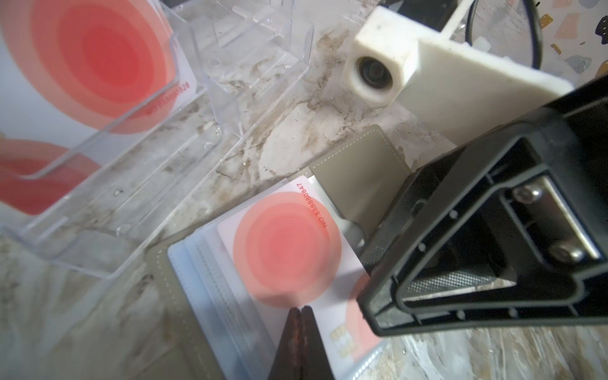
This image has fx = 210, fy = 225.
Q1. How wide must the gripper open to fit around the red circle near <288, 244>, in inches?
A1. It measures about 2.1 in.

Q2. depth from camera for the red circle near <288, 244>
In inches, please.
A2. About 4.2 in from the camera.

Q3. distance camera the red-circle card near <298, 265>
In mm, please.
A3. Close to 105 mm.

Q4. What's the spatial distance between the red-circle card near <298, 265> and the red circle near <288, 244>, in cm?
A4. Straight line: 1.1 cm.

